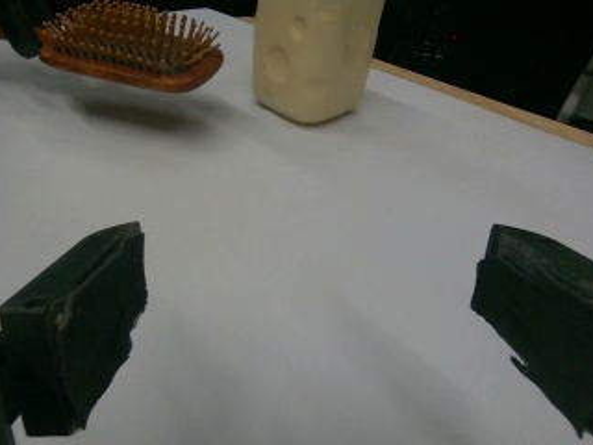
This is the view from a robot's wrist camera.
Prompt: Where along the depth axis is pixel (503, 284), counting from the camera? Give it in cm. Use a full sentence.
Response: Pixel (503, 284) has a depth from the camera of 8.9 centimetres.

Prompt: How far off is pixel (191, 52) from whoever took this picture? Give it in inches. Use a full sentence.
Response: Relative to the camera, pixel (191, 52) sits at a depth of 11.2 inches.

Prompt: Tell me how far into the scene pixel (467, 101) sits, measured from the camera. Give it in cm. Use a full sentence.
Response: Pixel (467, 101) lies at roughly 49.4 centimetres from the camera.

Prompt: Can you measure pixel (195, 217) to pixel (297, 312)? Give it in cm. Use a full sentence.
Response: The estimated distance from pixel (297, 312) to pixel (195, 217) is 8.8 centimetres.

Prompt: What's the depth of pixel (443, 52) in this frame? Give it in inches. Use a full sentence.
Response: The estimated depth of pixel (443, 52) from the camera is 70.5 inches.

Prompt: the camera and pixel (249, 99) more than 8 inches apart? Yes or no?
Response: Yes.

